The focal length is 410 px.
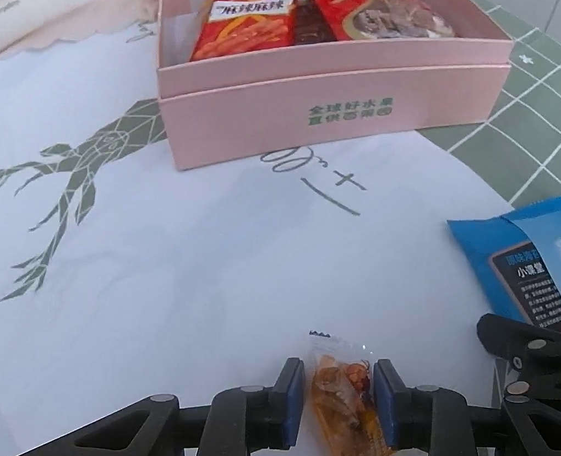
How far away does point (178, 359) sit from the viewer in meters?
0.171

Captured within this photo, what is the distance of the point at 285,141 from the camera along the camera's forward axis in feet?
0.739

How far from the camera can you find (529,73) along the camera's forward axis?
287 mm

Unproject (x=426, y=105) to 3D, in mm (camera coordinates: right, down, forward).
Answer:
(83, -73, 222)

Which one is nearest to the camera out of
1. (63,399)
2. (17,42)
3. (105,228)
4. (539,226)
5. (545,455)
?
(545,455)

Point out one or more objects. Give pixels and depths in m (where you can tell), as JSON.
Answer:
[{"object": "small clear-wrapped snack", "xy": [346, 425]}, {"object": "white paper sheet", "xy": [202, 260], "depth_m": 0.197}]

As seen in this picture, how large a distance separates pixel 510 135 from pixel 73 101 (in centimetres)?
31.5

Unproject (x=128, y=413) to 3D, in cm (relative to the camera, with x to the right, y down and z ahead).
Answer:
(-3.6, 4.1, 8.3)

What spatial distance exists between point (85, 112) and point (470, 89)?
0.842ft

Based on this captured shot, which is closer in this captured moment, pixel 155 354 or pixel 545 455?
pixel 545 455

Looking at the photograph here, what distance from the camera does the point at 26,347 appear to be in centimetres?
17.5

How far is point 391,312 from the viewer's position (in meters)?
0.179

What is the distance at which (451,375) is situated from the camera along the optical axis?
161 mm

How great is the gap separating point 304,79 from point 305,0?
0.087 metres

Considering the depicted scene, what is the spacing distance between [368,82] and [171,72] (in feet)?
0.318

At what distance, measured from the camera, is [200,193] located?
0.719 feet

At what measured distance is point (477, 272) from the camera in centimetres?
18.3

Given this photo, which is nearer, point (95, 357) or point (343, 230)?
point (95, 357)
